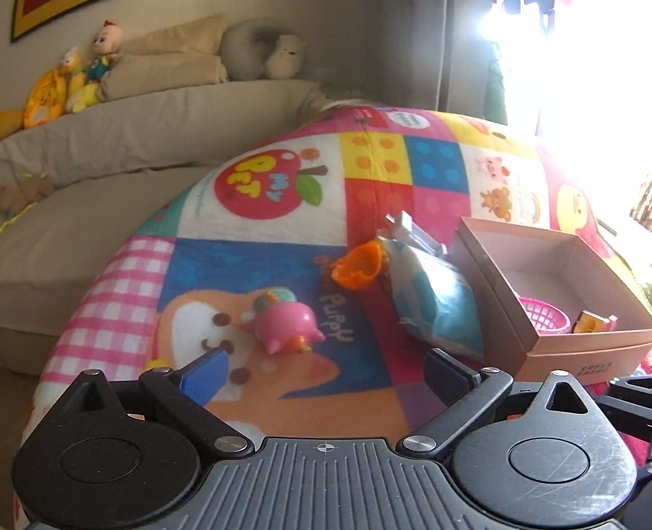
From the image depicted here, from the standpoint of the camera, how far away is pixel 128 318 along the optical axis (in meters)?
0.254

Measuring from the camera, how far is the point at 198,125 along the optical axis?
3.101 feet

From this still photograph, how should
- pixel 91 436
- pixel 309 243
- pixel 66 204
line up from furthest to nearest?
1. pixel 66 204
2. pixel 309 243
3. pixel 91 436

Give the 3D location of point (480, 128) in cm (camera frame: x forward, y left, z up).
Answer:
(52.3, -29.6, 26.5)

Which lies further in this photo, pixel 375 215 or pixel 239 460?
pixel 375 215

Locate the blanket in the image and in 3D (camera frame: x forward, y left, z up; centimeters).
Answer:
[281,192], at (39.5, 5.6, 9.1)

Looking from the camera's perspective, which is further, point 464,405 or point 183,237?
point 183,237

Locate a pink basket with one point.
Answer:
(544, 316)

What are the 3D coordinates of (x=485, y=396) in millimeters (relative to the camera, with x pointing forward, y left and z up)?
(77, -45, -37)

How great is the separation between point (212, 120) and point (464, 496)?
1.124m

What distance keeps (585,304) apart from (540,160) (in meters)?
0.326

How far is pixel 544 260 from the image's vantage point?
0.374 meters

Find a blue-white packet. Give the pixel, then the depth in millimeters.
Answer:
(435, 304), 247 millimeters

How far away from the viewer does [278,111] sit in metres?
0.975

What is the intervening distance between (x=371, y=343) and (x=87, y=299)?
0.287 meters

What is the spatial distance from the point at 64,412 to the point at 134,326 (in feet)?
0.711

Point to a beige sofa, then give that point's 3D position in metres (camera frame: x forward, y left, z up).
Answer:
[110, 133], at (0.884, 0.772, 0.481)

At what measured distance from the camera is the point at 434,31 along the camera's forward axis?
2.049 ft

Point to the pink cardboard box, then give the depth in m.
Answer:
[588, 351], 0.192 m

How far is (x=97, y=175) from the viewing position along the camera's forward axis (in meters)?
0.930

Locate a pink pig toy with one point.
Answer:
(287, 327)

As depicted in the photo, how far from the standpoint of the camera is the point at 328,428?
20.2 centimetres

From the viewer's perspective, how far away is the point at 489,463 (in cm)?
4.9
